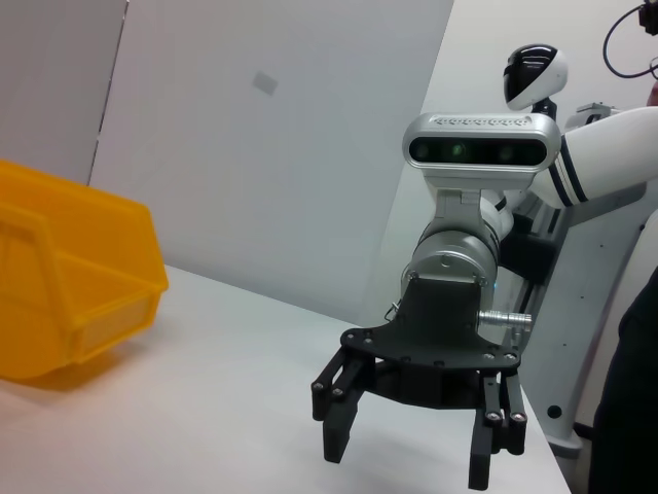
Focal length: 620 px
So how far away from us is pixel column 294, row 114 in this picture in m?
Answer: 0.804 meters
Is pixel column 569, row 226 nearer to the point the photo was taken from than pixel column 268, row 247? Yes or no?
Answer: no
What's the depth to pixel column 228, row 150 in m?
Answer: 0.820 meters
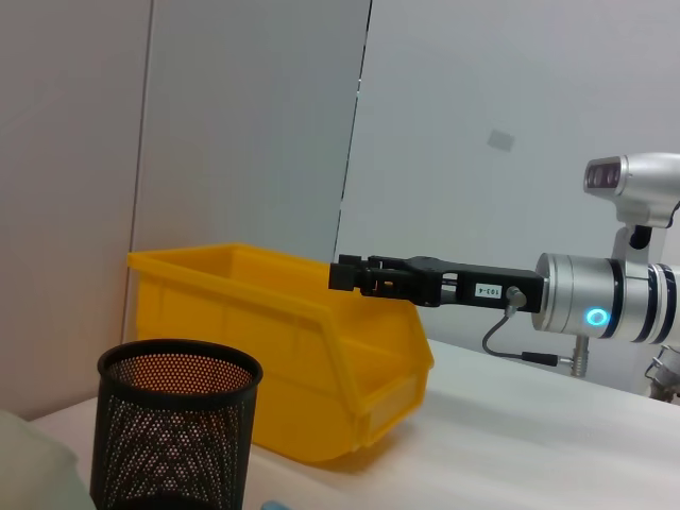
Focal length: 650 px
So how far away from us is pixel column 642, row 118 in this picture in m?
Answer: 0.740 meters
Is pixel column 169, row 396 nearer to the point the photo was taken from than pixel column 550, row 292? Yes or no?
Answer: yes
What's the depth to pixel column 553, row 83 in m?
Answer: 0.771 meters
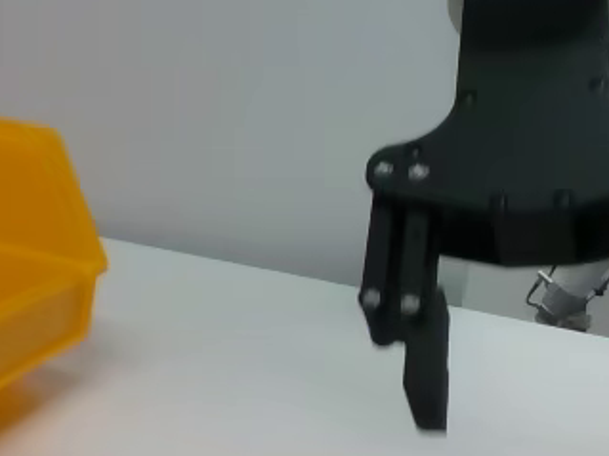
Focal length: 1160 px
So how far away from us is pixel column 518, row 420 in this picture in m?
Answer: 0.614 meters
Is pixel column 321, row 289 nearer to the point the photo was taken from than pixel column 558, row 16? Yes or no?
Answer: no
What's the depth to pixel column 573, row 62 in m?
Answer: 0.357 meters
